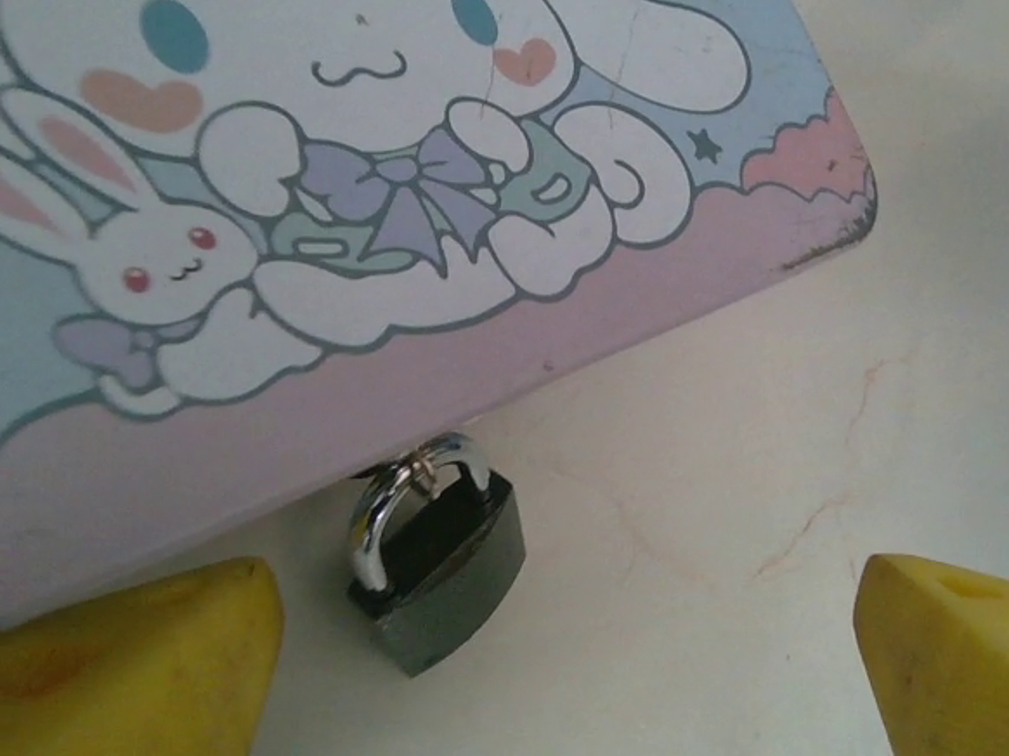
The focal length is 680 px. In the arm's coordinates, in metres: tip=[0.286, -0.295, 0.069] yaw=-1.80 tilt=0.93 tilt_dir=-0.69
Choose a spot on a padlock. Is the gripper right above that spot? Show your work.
Padlock: pixel (442, 566)
Going straight down, the gripper lands at: (462, 592)
Offset right in the picture: about -0.005 m
Offset up in the picture: about 0.004 m
Picture right, in the arm's axes = (cos(yaw), sin(yaw)) = (cos(-1.80), sin(-1.80)) = (-0.227, -0.974)
Picture up, in the arm's axes = (-sin(yaw), cos(yaw)) = (0.974, -0.227)
Move = offset right * picture right + offset up * picture up = -0.005 * (-0.227, -0.974) + 0.004 * (0.974, -0.227) = (0.005, 0.004) m
Target = tip + move = (0.286, -0.295) + (0.005, 0.004) = (0.291, -0.291) m
Distance to move = sqrt(0.005^2 + 0.004^2) = 0.006 m
Lined up (within 0.02 m)? 0.006 < 0.02, so yes
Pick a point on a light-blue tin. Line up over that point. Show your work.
Light-blue tin: pixel (434, 184)
Going straight down, the gripper lands at: (462, 592)
Offset right in the picture: about -0.030 m
Offset up in the picture: about 0.042 m
Picture right, in the arm's axes = (cos(yaw), sin(yaw)) = (cos(-1.80), sin(-1.80)) = (-0.227, -0.974)
Picture up, in the arm's axes = (-sin(yaw), cos(yaw)) = (0.974, -0.227)
Move = offset right * picture right + offset up * picture up = -0.030 * (-0.227, -0.974) + 0.042 * (0.974, -0.227) = (0.048, 0.020) m
Target = tip + move = (0.286, -0.295) + (0.048, 0.020) = (0.334, -0.275) m
Distance to move = sqrt(0.048^2 + 0.020^2) = 0.052 m
Lined up before moving (within 0.02 m)? 0.052 >= 0.02, so no
